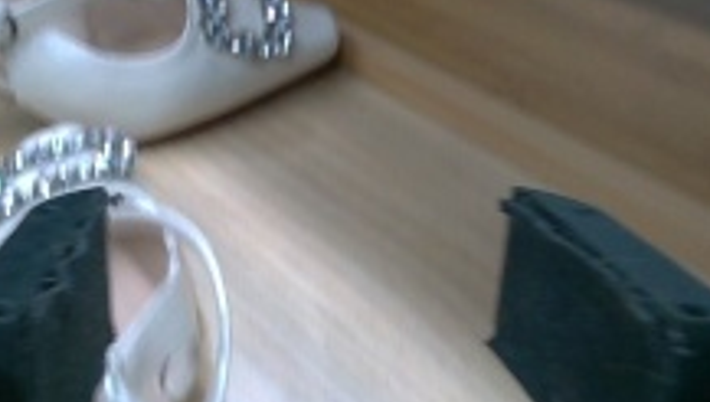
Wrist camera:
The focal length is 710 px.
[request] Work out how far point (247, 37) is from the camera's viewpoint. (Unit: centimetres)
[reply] The camera is 29.7 cm from point (247, 37).
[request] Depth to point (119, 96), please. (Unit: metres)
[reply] It's roughly 0.282 m from the lens.
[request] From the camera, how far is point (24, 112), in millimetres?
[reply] The camera is 322 mm from point (24, 112).
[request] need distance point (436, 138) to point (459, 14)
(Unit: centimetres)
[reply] approx 9.0 cm
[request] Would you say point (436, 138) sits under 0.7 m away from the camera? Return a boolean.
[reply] true
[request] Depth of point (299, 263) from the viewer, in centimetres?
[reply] Approximately 25.9 cm.
